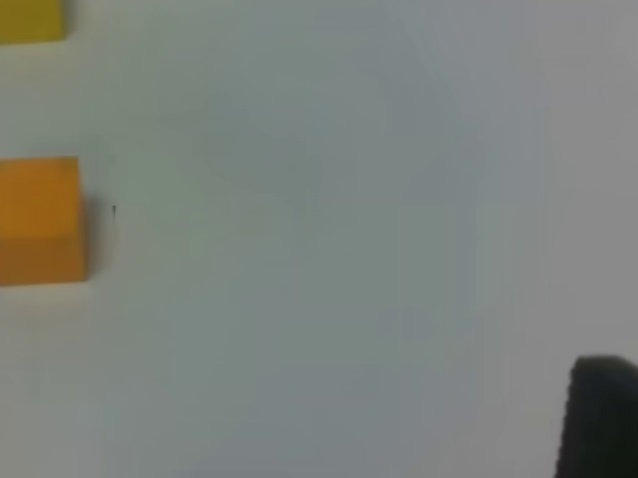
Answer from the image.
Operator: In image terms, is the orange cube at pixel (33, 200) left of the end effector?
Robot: yes
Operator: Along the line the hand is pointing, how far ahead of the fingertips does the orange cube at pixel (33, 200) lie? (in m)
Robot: 0.259
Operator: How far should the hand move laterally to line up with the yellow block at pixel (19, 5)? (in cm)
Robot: 7.3 to the left
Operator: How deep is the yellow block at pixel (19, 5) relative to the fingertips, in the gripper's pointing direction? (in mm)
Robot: 383
